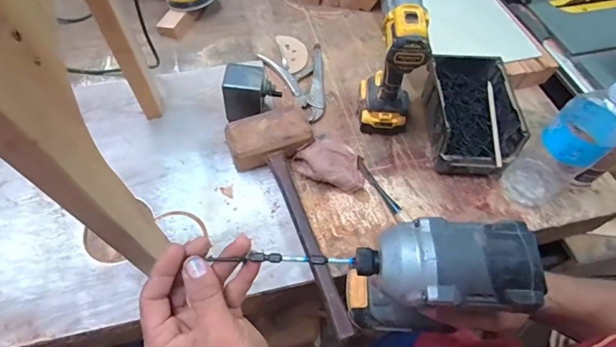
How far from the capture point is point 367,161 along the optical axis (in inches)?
27.70

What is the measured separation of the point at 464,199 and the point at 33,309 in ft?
2.29

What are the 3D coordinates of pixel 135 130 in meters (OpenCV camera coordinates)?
(-0.337, -0.085, 0.712)

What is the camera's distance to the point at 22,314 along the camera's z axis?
21.35 inches

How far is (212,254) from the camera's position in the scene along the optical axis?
1.961ft

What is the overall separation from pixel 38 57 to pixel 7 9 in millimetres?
40

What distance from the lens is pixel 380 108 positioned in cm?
68.1

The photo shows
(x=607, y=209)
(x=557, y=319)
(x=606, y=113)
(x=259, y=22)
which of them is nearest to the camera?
(x=557, y=319)

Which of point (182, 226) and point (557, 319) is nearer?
point (557, 319)

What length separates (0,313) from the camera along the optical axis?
53.9 cm

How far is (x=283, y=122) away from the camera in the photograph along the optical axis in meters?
0.66

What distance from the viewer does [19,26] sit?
25.4 cm

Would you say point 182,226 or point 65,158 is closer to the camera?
point 65,158

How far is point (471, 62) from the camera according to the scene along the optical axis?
2.336ft

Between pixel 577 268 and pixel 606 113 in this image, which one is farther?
pixel 577 268

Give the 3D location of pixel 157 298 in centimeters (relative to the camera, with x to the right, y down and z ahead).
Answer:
(-11.0, 9.0, 27.4)

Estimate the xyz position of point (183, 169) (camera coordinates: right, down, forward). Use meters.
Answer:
(-0.225, -0.008, 0.669)

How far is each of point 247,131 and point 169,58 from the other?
1.048 ft

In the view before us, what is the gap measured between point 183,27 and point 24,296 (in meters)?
0.62

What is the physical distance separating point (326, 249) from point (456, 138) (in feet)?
0.96

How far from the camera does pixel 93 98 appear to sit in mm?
736

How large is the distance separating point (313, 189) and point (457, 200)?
0.25 meters

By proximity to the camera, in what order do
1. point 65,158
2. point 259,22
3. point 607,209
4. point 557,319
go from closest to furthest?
point 65,158
point 557,319
point 607,209
point 259,22
